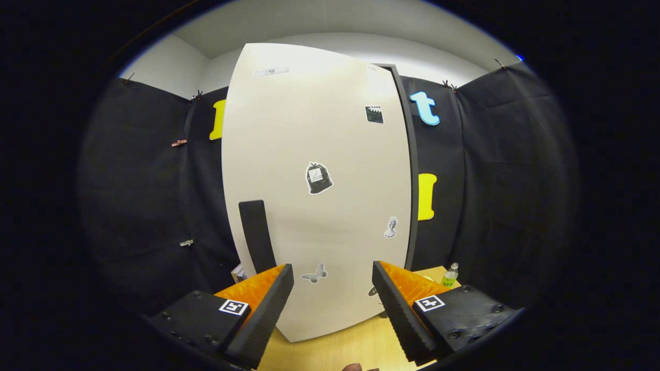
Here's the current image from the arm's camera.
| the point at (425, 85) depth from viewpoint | 0.825 metres |
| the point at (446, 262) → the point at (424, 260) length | 0.207 metres |
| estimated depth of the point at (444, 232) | 0.899 metres |
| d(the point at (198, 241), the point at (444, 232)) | 1.573 metres |
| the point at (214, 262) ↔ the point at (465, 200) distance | 1.660 metres |
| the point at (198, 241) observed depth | 0.810 metres |
